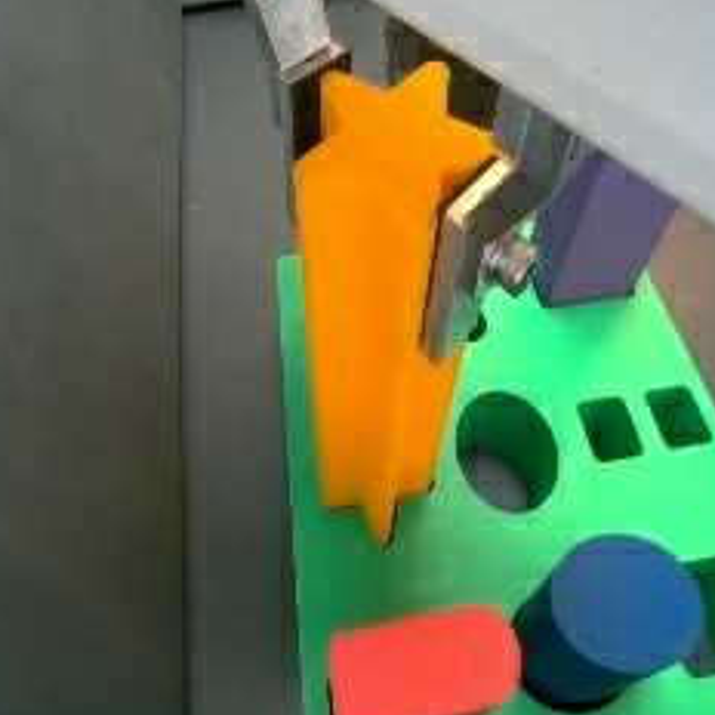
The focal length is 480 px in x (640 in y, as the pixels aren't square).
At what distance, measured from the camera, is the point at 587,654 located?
0.536ft

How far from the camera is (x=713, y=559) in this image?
232 mm

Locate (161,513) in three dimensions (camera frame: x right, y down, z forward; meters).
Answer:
(-0.111, 0.066, 0.270)

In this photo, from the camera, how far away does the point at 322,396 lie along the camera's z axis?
183 mm

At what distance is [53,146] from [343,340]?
263 mm

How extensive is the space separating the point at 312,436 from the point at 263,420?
0.070 m

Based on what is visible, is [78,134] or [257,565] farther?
[78,134]

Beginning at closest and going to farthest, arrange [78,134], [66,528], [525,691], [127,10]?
1. [525,691]
2. [66,528]
3. [78,134]
4. [127,10]

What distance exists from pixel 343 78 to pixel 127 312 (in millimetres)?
230

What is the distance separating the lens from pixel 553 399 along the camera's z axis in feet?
0.873

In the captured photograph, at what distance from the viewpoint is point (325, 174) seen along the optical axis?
0.124m

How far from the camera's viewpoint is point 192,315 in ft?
1.152

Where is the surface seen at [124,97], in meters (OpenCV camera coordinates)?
(-0.191, -0.160, 0.389)

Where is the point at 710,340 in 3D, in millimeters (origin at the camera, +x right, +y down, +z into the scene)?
(252, -9, 347)

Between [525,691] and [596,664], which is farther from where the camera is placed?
[525,691]

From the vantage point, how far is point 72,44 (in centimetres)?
36.4

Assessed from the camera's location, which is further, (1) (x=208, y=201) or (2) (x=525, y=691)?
(1) (x=208, y=201)

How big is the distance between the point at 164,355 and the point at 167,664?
144mm

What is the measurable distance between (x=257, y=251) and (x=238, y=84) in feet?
0.586

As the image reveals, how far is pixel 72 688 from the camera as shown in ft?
0.660

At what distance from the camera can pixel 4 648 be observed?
0.188 meters

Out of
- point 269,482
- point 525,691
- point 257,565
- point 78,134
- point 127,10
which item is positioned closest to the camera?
point 525,691

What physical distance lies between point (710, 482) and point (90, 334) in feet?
1.117
